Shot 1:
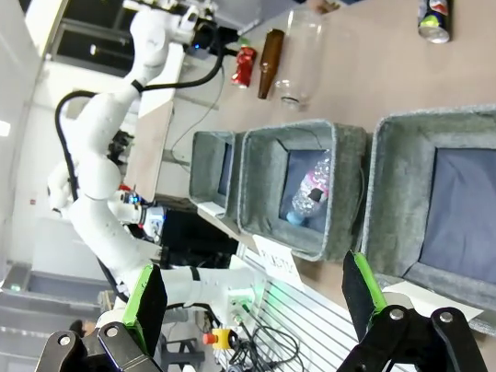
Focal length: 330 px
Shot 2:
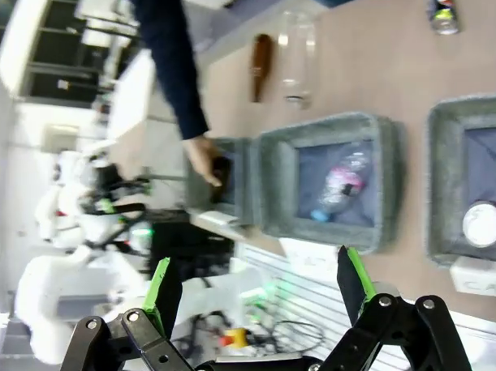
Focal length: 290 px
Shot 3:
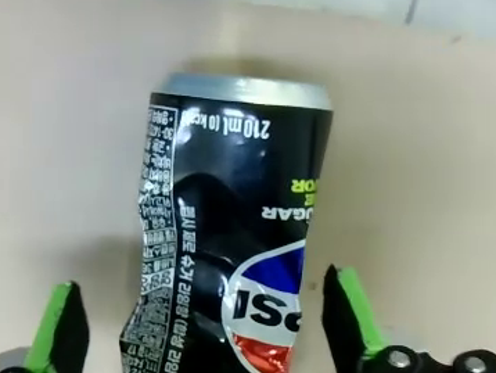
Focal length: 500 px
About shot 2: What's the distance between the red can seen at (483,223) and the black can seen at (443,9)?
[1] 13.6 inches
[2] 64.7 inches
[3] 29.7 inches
1
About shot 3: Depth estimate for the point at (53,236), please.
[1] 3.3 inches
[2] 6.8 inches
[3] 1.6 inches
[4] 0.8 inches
2
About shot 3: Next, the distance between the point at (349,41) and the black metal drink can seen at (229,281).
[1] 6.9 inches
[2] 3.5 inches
2
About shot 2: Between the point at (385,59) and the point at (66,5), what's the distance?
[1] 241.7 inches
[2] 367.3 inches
1
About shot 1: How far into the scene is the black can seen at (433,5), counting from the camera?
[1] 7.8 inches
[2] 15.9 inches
2
